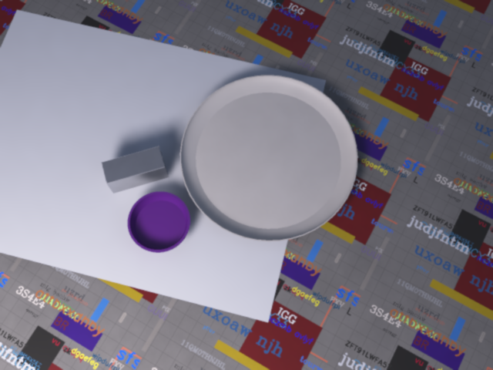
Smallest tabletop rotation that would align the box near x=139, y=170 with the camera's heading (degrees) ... 72
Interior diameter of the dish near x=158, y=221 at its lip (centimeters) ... 7.4
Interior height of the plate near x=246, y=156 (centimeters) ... 1.4
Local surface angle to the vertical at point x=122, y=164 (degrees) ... 90
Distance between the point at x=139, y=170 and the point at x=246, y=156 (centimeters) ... 14.5
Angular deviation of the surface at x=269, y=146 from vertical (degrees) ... 90
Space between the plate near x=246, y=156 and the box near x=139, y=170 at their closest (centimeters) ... 1.9
